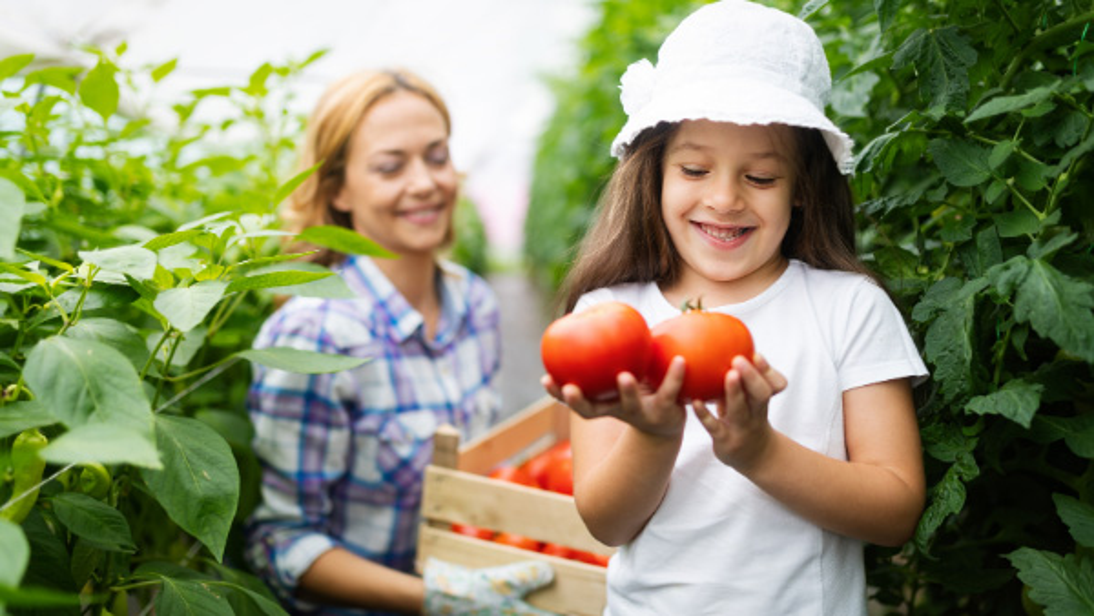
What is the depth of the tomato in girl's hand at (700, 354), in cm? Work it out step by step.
Endpoints: (652, 355), (754, 355)
Real size ≈ 12.1 cm
Apparent size = 754 - 652 = 102 px
Focal length ≈ 940 px
Distance = focal length * real size / apparent size = 940 * 12.1 / 102 = 111.5 cm
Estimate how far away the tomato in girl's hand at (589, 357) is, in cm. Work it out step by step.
Endpoints: (540, 350), (652, 350)
Real size ≈ 13.3 cm
Apparent size = 652 - 540 = 112 px
Distance = focal length * real size / apparent size = 940 * 13.3 / 112 = 111.6 cm
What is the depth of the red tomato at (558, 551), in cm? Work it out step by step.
Endpoints: (542, 550), (573, 557)
Real size ≈ 7.4 cm
Apparent size = sqrt((573 - 542)^2 + (557 - 550)^2) = 32 px
Distance = focal length * real size / apparent size = 940 * 7.4 / 32 = 217.4 cm
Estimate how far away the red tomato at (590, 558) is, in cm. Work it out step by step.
Endpoints: (575, 555), (608, 562)
Real size ≈ 7.4 cm
Apparent size = sqrt((608 - 575)^2 + (562 - 555)^2) = 34 px
Distance = focal length * real size / apparent size = 940 * 7.4 / 34 = 204.6 cm
